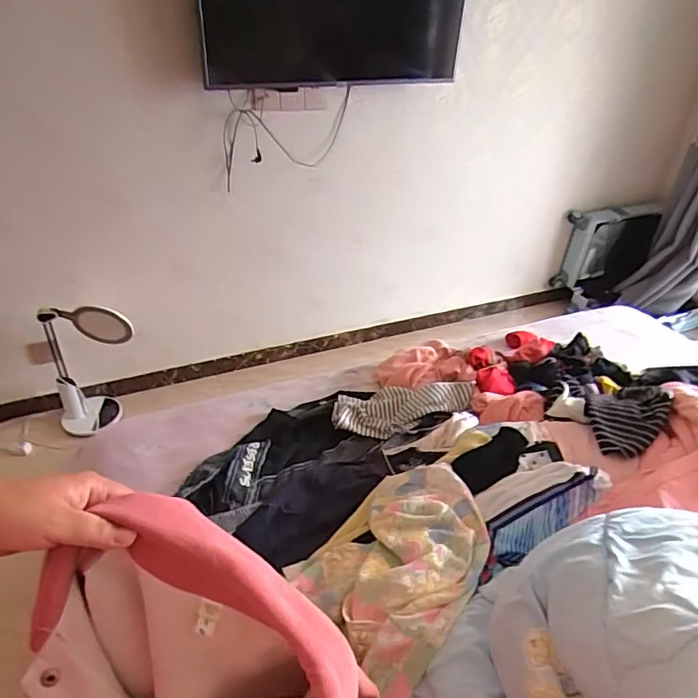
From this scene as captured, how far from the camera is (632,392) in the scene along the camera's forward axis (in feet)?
3.644

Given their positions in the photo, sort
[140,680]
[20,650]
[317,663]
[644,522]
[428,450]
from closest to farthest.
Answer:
[317,663] → [140,680] → [644,522] → [428,450] → [20,650]

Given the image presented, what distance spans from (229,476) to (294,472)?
0.446 ft

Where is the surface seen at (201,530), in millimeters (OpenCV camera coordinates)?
(-120, 147, 424)

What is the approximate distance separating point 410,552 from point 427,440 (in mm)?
306

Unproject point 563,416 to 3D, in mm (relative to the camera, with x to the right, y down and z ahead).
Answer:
(444, 140, 1082)

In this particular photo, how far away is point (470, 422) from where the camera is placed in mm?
1118

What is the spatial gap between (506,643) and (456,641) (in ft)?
0.405

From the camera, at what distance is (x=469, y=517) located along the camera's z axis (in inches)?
35.89

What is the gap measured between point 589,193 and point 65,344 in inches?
84.25

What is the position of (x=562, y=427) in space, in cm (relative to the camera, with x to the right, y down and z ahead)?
(42.8, 15.8, 104.6)

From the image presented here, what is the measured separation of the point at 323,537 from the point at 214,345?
1.162 metres

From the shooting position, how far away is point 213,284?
1.789 metres

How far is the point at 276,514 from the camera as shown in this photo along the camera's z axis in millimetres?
1010

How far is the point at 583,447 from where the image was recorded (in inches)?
38.93

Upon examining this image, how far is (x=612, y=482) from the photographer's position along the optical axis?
2.948 feet

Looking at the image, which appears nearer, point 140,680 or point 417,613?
point 140,680

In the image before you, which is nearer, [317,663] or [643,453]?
[317,663]

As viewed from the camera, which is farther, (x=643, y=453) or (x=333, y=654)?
(x=643, y=453)

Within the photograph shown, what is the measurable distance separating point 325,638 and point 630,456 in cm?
75.6

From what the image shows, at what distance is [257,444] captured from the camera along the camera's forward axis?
3.823 feet

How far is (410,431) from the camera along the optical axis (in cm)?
117.2

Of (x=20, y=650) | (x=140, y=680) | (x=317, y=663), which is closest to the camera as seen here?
(x=317, y=663)
